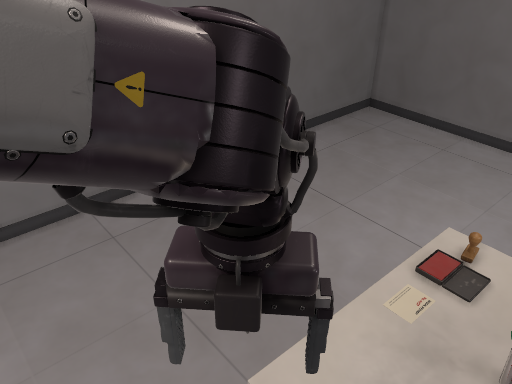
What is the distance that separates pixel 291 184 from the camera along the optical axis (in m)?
2.809

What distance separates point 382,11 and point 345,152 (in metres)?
1.364

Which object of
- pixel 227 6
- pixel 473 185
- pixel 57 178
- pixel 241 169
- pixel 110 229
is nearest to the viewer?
pixel 57 178

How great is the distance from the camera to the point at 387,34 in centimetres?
368.4

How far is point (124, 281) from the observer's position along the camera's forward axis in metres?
2.025

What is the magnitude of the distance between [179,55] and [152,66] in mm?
12

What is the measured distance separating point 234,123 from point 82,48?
0.203 feet

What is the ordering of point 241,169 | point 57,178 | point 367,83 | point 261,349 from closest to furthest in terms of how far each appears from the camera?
1. point 57,178
2. point 241,169
3. point 261,349
4. point 367,83

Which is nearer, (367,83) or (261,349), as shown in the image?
(261,349)

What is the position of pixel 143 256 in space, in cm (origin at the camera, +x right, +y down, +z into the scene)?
(-57.4, 32.9, 218.0)

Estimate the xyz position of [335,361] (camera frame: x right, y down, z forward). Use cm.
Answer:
(16.0, 34.0, 85.7)

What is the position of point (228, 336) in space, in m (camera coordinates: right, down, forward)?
(-0.113, 0.594, 1.757)

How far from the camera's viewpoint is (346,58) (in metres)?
3.568

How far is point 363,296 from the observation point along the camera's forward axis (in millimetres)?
1010

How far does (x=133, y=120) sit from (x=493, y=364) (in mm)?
955

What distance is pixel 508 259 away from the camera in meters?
1.129

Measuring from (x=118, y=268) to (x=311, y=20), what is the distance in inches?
86.95

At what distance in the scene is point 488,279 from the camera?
1055 mm

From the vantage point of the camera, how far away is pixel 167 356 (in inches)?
65.84

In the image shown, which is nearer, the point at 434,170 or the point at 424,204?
the point at 424,204

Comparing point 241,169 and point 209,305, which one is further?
point 209,305

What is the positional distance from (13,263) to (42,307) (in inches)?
15.46

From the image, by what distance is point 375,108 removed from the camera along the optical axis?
4.021 m
